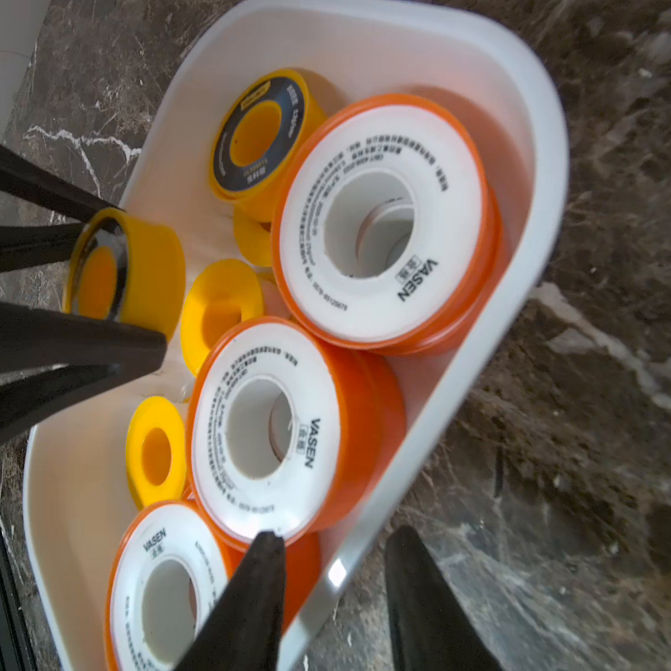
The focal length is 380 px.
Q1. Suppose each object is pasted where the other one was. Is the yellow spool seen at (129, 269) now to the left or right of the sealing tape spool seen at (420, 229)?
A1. Right

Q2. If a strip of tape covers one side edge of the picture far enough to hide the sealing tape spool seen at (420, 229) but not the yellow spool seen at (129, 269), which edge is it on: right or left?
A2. Right

